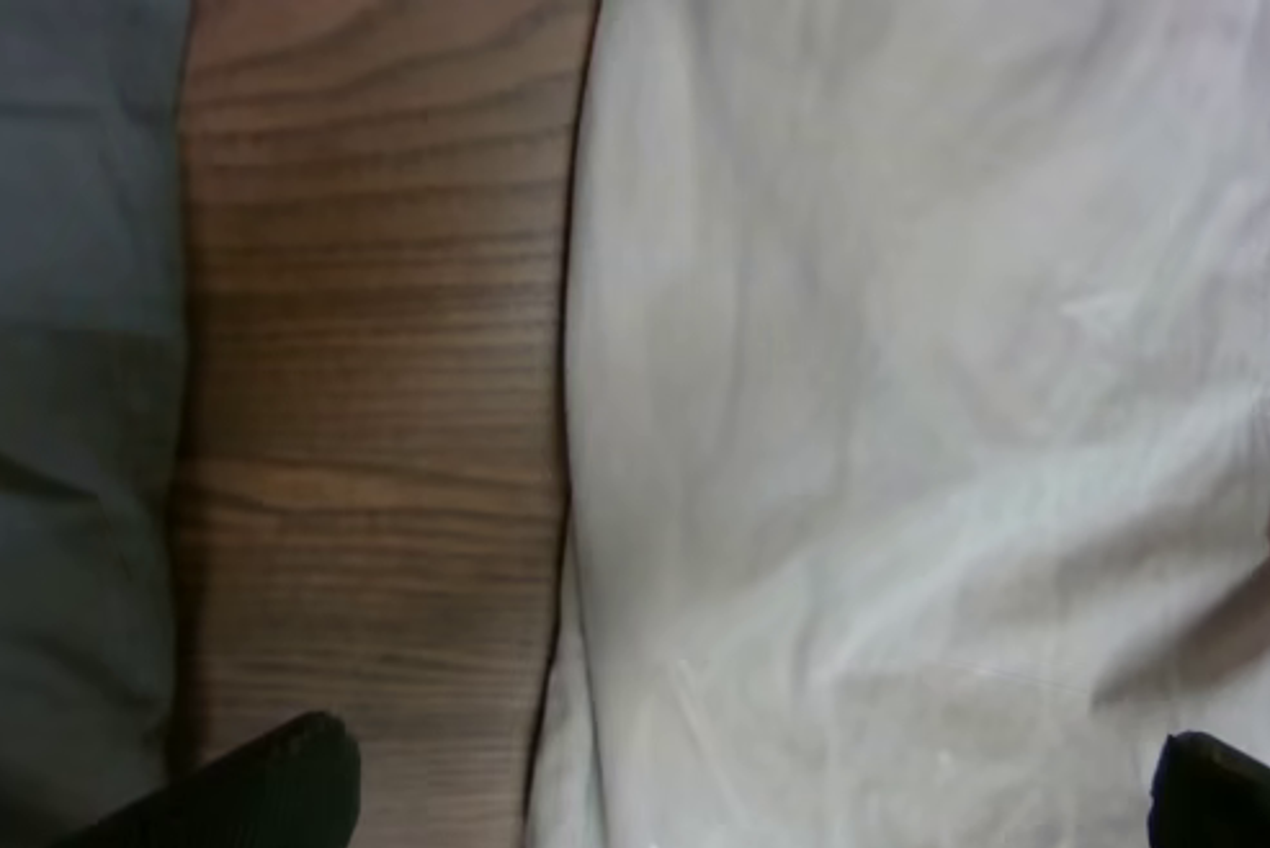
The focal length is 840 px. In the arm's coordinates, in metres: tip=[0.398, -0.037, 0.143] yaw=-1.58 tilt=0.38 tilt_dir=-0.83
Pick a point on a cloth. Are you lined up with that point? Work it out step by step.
Cloth: at (1075, 287)
Going straight down, the gripper lands at: (607, 483)
Gap right in the image ~ 0.148 m
Gap up in the image ~ 0.057 m
Image right, in the arm's axes = (cos(yaw), sin(yaw)) = (cos(-1.58), sin(-1.58)) = (-0.009, -1.000)
Image up, in the arm's axes = (-sin(yaw), cos(yaw)) = (1.000, -0.009)
Move = gap right * image right + gap up * image up = 0.148 * (-0.009, -1.000) + 0.057 * (1.000, -0.009) = (0.056, -0.149) m
Target = tip + move = (0.398, -0.037) + (0.056, -0.149) = (0.454, -0.186) m
Length of the move = sqrt(0.056**2 + (-0.149)**2) = 0.159 m
Lined up (within 0.02 m)? 0.159 >= 0.02, so no
